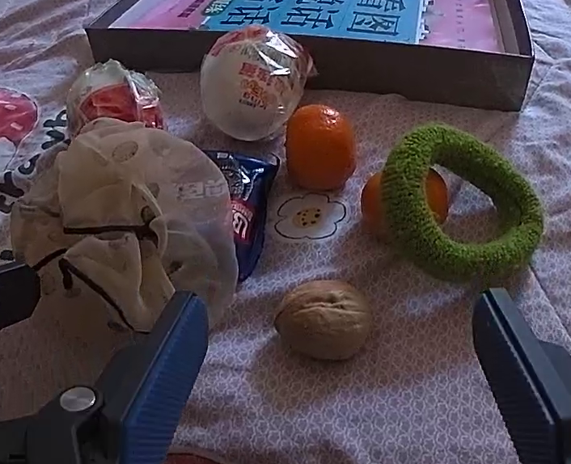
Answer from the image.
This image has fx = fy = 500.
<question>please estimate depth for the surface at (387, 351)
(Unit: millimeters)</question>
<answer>about 187 mm</answer>
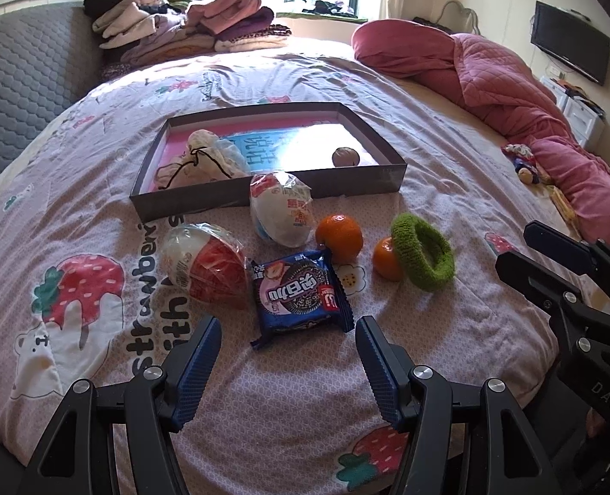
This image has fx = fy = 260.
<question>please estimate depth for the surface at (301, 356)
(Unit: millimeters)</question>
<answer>about 168 mm</answer>
